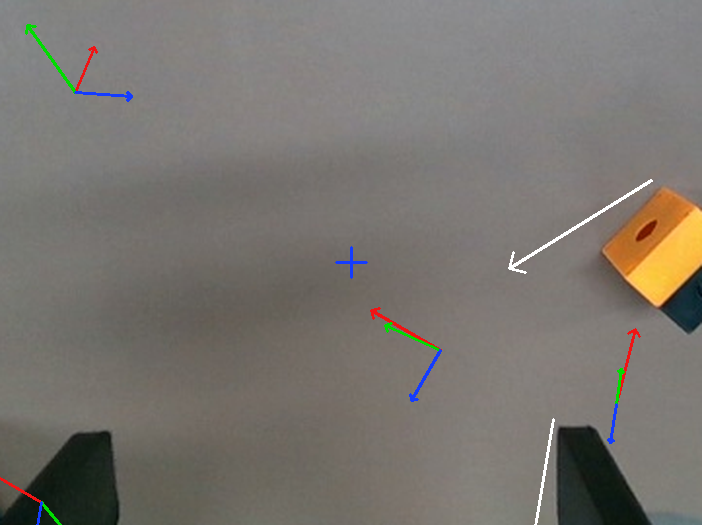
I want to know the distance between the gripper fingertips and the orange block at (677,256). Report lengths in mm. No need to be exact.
428
